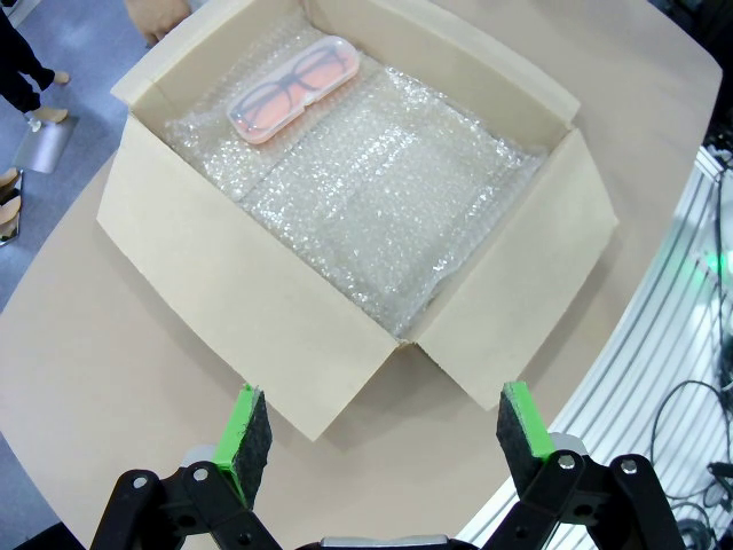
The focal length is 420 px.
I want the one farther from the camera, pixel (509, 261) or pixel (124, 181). Pixel (124, 181).
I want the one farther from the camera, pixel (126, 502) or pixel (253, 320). Pixel (253, 320).
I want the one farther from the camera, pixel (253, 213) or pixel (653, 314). Pixel (653, 314).
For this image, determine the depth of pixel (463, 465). 372 millimetres.
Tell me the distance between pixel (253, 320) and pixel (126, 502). 260 millimetres.
